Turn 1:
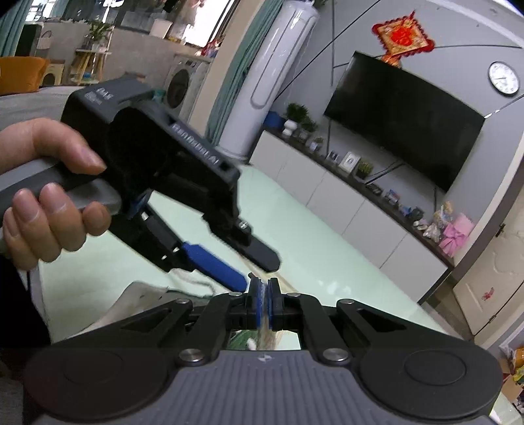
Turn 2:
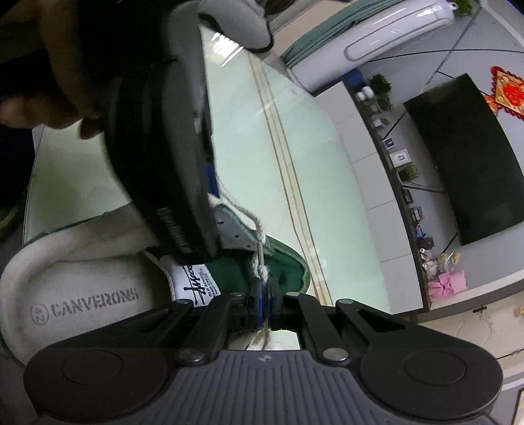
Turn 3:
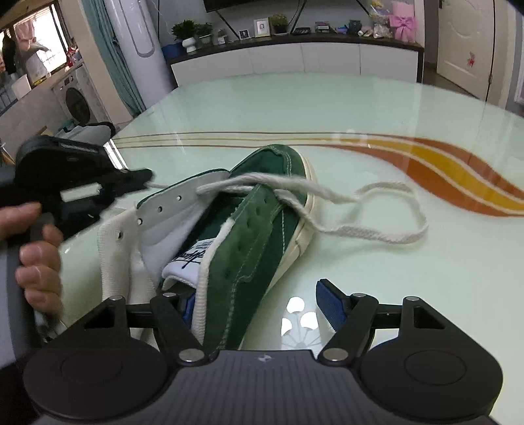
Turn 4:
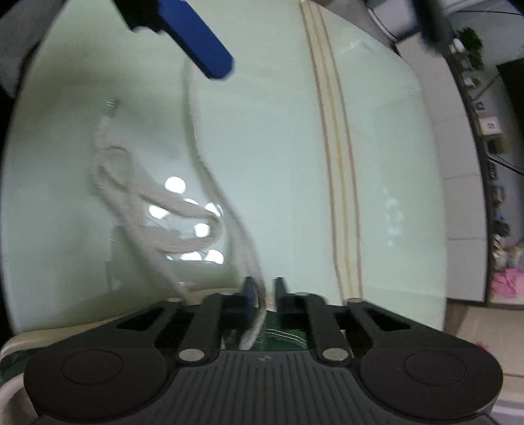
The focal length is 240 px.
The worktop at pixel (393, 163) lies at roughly 0.36m from the camera.
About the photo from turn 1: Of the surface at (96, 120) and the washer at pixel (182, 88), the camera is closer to the surface at (96, 120).
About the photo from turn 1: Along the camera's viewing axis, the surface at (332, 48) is 2.03m out.
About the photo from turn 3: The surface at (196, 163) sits 0.39m from the camera.
